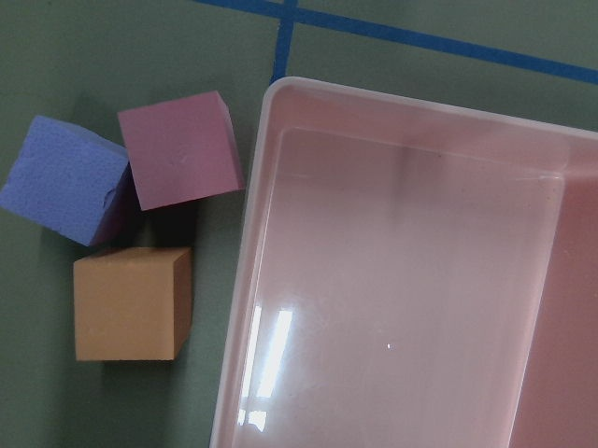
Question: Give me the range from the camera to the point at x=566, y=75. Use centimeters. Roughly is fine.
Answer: Approximately 32 cm.

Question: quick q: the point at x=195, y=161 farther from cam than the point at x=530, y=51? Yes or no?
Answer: No.

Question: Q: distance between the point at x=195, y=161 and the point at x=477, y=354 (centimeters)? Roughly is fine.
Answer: Approximately 25 cm.

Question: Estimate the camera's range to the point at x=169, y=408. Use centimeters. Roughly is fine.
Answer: Approximately 32 cm.

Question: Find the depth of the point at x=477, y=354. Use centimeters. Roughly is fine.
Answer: Approximately 33 cm.

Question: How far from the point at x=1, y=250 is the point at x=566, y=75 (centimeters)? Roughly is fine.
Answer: Approximately 43 cm.

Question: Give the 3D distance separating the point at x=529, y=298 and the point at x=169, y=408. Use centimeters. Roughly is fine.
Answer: Approximately 29 cm.

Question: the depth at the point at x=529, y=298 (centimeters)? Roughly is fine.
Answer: Approximately 33 cm.

